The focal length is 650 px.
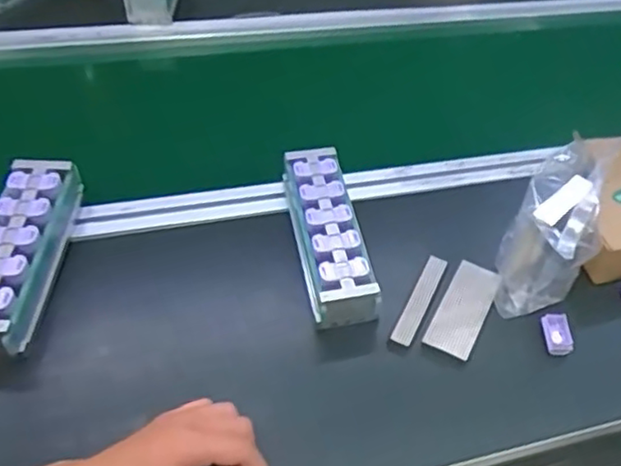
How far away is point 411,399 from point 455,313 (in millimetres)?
87

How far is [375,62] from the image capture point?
3.422 feet

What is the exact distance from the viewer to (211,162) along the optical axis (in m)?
1.228

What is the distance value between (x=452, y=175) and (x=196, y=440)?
1.339 feet

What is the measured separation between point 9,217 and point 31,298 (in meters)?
0.082

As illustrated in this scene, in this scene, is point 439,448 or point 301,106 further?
point 301,106

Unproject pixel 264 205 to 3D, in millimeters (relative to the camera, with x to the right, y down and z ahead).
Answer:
(-45, -30, 688)

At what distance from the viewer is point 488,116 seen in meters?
1.167

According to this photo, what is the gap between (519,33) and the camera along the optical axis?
39.97 inches

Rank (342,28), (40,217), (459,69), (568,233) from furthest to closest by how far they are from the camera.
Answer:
(459,69), (342,28), (40,217), (568,233)

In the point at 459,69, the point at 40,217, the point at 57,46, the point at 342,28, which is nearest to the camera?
the point at 40,217

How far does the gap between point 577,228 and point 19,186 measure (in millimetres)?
501

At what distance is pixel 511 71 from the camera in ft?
3.556

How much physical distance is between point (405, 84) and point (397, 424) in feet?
2.242

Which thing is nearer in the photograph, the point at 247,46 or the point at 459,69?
the point at 247,46

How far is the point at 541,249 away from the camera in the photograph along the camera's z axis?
1.816ft

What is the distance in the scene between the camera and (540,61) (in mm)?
1062

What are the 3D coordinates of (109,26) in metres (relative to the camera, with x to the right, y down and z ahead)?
(-0.261, -0.275, 0.886)

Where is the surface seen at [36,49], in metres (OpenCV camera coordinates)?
(-0.343, -0.235, 0.866)

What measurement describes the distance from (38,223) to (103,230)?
0.076 meters

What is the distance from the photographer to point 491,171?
723mm

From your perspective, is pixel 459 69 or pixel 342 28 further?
pixel 459 69

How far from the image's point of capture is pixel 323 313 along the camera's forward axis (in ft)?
1.891
